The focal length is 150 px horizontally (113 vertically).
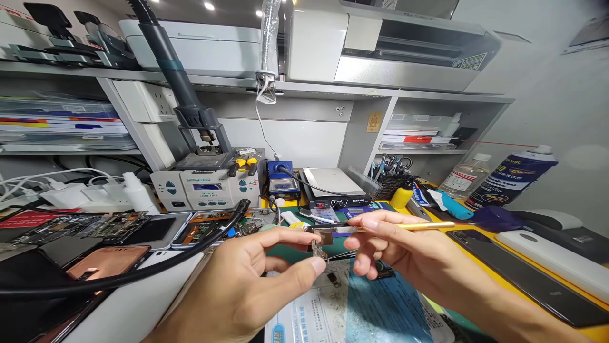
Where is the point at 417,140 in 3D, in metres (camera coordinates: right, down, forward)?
(0.300, -0.106, 0.395)

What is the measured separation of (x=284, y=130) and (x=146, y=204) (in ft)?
1.588

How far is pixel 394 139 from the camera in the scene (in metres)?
0.387

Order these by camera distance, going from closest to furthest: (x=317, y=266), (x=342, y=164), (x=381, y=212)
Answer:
(x=317, y=266) < (x=381, y=212) < (x=342, y=164)

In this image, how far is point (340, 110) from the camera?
19.33 inches

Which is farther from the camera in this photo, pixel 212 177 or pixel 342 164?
pixel 342 164

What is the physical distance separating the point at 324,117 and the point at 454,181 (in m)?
0.468

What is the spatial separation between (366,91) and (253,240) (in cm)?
38.9

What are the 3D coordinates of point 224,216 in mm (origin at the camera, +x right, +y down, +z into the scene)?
(-171, 132, 337)

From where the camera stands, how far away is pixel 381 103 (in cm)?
35.4

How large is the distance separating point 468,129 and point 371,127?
1.031ft

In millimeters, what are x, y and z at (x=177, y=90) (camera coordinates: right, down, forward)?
(-202, -173, 246)

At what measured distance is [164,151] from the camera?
35.6 centimetres

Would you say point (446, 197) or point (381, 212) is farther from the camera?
point (446, 197)

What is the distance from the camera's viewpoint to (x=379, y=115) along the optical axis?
1.205ft

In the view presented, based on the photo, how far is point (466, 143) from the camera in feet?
1.487

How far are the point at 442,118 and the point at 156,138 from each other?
684mm

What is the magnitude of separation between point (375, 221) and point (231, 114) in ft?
1.537

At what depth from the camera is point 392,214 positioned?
17.2 cm

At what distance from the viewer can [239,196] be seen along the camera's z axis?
324 mm

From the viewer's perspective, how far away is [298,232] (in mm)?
154

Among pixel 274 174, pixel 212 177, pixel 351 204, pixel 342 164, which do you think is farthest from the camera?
pixel 342 164

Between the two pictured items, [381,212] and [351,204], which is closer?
[381,212]
